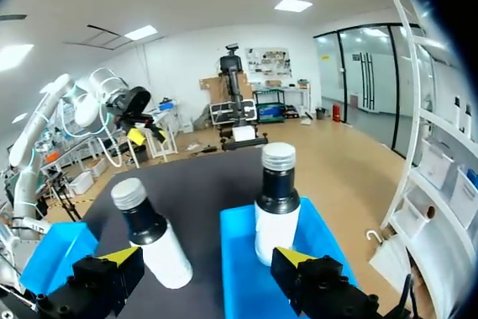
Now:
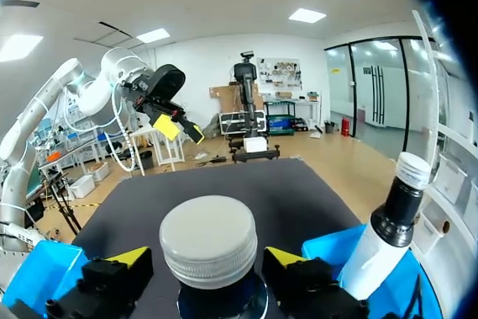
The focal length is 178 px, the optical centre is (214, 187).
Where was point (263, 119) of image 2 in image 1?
[253, 107]
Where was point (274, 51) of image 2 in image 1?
[262, 41]
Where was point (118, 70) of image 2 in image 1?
[102, 90]
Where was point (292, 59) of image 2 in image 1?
[281, 48]
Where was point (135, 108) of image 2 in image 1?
[115, 123]
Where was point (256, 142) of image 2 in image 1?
[244, 131]
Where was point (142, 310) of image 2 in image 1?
hidden
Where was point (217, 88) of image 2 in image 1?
[206, 80]
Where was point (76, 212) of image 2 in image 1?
[78, 207]
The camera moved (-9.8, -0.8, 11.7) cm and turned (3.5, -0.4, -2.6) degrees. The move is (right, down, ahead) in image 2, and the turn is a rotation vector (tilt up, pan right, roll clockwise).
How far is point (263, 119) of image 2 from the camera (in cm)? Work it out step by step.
Same point in image 1: (253, 107)
Lens distortion: too large to triangulate
Estimated depth ≈ 327.4 cm
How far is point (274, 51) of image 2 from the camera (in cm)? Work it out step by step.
Same point in image 1: (262, 41)
Lens distortion: too large to triangulate
Estimated depth ≈ 312.9 cm
